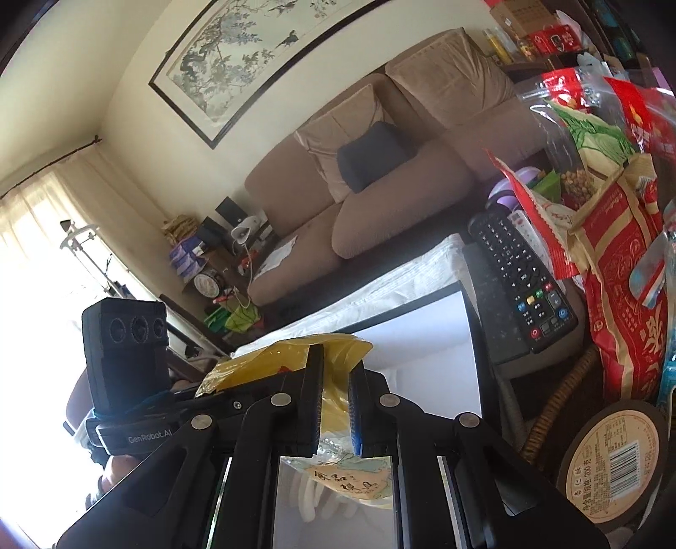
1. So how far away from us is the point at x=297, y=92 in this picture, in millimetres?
Maybe 1368 millimetres.
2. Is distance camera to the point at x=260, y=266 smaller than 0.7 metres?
No
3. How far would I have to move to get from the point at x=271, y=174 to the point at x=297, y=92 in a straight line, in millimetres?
The distance is about 597 millimetres.
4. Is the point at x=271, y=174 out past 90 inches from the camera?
No
